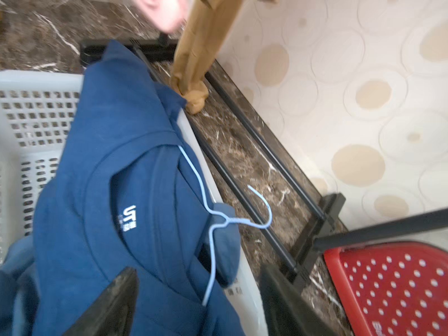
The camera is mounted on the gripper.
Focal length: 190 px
If the gripper moves 5cm in the direction it points, is it still short of the blue cloth seen at (121, 214), or not?
A) Yes
B) No
A) Yes
Please report the left/right offset of the blue cloth seen at (121, 214) from the gripper.
A) right: 8cm
B) left: 8cm
B) left: 8cm
